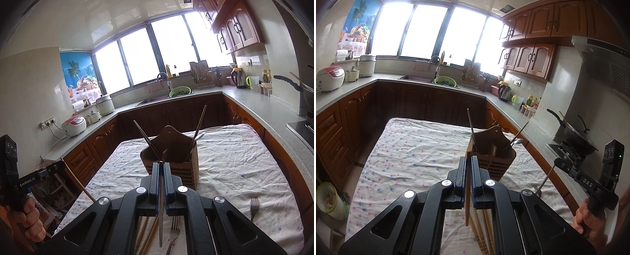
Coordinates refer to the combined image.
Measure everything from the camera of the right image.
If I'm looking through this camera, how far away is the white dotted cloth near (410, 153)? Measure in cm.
Around 41.2 centimetres.
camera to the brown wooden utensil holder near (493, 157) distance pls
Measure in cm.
It's about 35.1 centimetres away.
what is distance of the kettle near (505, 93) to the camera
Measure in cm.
Roughly 160.3 centimetres from the viewpoint.
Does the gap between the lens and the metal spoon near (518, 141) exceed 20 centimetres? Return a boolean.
true
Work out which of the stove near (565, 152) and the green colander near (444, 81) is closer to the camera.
That would be the stove.
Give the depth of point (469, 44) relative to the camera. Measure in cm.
It's about 176.8 centimetres away.
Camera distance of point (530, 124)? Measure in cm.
The depth is 102.3 centimetres.
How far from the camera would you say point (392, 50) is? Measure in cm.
I'd estimate 149.9 centimetres.
